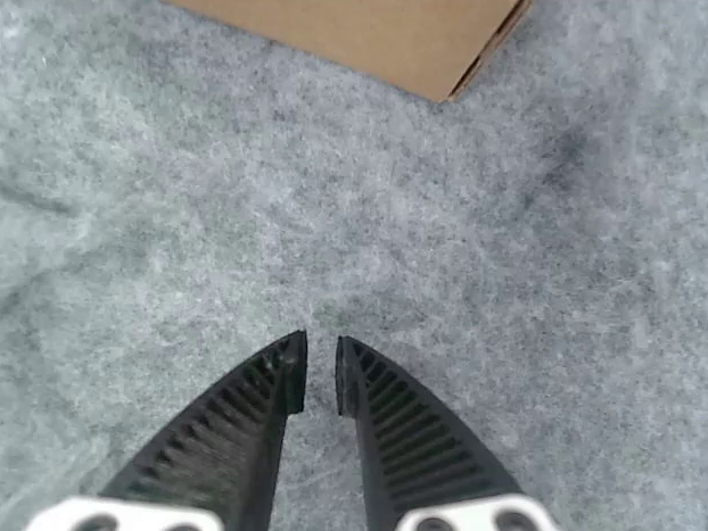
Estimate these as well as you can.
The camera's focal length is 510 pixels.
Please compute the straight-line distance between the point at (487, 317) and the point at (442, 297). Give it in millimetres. 15 mm
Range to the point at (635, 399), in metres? 0.150 m
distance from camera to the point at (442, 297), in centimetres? 14.7 cm
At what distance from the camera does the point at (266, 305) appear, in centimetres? 14.1 cm
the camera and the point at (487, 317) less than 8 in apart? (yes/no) Yes
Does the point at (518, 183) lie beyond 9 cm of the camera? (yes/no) Yes
